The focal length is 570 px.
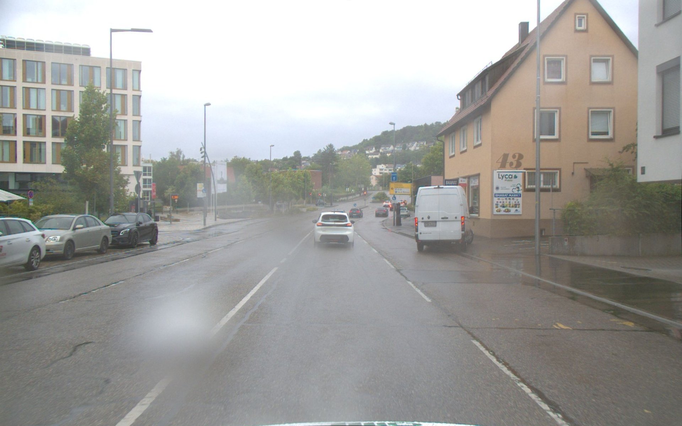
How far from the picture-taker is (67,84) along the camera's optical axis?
74984mm

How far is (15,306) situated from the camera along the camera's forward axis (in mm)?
9432

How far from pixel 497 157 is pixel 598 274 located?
9751 mm

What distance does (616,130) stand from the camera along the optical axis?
30.4 meters

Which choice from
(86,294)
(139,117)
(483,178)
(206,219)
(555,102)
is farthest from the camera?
(139,117)

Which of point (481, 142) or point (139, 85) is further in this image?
point (139, 85)

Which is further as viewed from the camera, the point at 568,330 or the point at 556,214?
the point at 556,214

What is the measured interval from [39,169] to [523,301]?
3011 inches

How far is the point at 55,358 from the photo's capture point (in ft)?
19.8

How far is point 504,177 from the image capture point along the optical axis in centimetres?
3025

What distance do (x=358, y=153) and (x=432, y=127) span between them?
7.92 metres

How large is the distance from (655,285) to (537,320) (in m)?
17.8

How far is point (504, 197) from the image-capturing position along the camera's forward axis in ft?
99.4

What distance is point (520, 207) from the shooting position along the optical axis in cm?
3029

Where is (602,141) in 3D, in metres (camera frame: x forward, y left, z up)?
(30.40, -13.58, 3.44)

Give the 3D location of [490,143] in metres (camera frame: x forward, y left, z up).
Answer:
(30.40, -7.62, 3.31)

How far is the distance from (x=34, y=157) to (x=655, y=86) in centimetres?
7585

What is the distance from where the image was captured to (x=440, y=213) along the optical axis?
73.0 feet

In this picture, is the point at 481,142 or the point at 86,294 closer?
the point at 86,294

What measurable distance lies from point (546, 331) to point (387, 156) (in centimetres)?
5222

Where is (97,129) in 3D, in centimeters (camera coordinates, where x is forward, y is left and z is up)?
(3248, 1412, 432)

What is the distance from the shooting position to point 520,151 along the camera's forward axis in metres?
30.3

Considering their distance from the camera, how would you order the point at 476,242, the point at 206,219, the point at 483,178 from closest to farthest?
the point at 476,242 < the point at 483,178 < the point at 206,219
